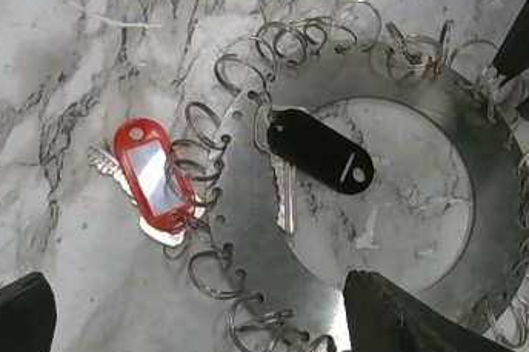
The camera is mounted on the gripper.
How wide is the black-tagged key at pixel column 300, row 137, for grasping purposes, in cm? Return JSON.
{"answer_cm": 2.1}
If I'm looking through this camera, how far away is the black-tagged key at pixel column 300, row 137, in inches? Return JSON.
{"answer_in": 9.7}
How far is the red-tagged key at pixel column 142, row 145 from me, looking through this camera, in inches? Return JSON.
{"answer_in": 9.6}
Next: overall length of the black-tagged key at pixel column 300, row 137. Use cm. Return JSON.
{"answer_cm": 4.7}
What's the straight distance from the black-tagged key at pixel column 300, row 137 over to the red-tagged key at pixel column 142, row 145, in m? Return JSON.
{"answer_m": 0.064}
